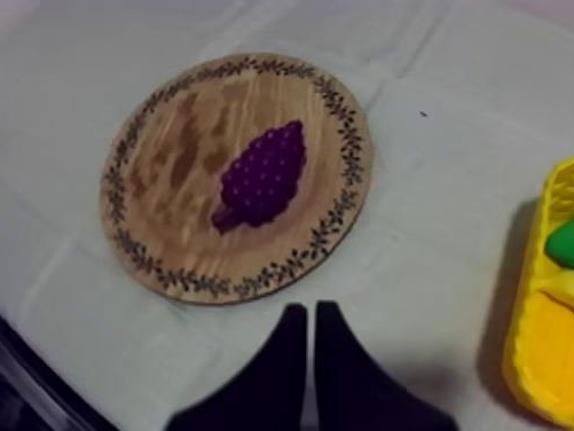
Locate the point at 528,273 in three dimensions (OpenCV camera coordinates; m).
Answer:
(0.170, 0.041, 0.279)

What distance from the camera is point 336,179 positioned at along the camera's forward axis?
0.435m

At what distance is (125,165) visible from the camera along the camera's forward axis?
19.46 inches

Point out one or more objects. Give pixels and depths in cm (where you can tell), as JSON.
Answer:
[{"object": "grapes", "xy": [264, 173], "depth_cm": 40.8}, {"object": "basket", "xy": [537, 287]}]

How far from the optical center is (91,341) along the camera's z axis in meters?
0.418

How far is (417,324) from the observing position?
0.373 meters

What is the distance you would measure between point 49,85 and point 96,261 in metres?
0.333

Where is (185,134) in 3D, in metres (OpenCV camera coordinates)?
(-0.119, -0.093, 0.503)

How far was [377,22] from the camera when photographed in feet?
1.746

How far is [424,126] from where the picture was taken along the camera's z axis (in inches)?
17.93

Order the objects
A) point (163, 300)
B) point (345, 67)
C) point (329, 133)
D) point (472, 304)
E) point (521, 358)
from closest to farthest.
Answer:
point (521, 358) → point (472, 304) → point (163, 300) → point (329, 133) → point (345, 67)

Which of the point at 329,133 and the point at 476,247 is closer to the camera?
the point at 476,247

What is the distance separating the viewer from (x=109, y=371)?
40.1cm

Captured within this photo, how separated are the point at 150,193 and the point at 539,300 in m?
0.412

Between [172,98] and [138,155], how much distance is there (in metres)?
0.085

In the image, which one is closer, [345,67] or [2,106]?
[345,67]

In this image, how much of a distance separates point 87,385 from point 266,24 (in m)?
0.489

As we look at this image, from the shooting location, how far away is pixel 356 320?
38.4 cm
